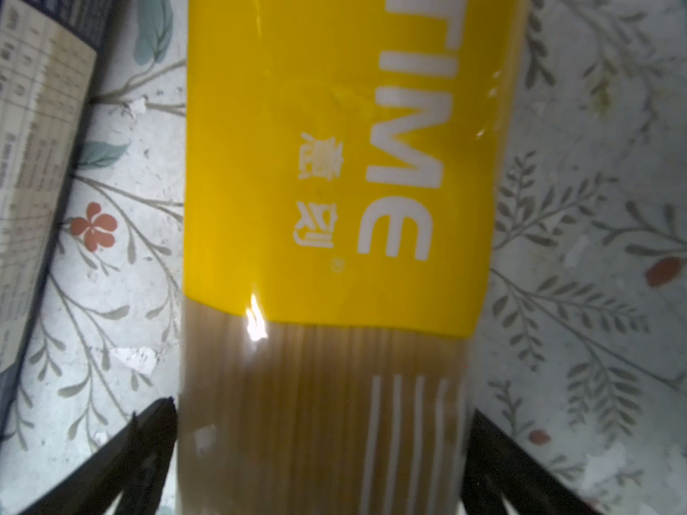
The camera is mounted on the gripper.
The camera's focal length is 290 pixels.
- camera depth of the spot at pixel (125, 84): 8 cm
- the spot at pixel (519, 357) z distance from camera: 10 cm
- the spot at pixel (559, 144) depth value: 9 cm
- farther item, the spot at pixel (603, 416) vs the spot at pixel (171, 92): the spot at pixel (603, 416)
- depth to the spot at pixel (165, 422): 8 cm
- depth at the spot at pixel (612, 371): 10 cm
